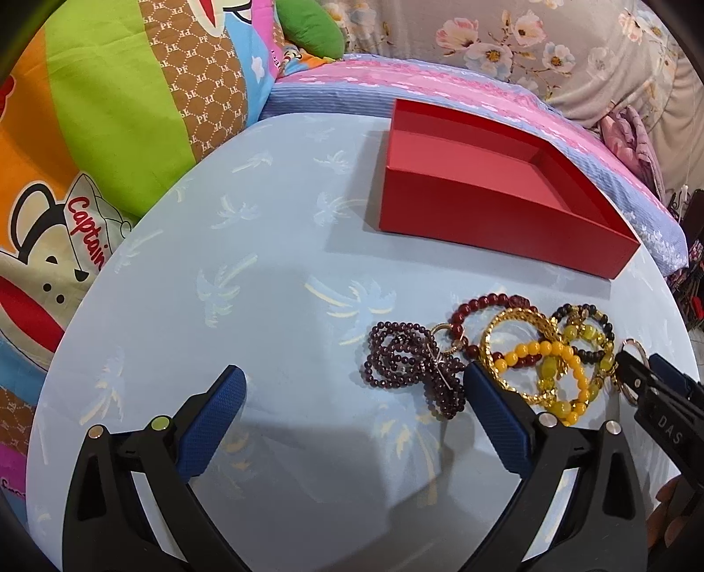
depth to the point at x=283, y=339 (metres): 0.133
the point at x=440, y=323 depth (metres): 0.144
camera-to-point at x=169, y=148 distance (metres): 0.224
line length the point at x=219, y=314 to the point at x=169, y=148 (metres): 0.231
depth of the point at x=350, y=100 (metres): 0.404
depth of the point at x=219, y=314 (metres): 0.140
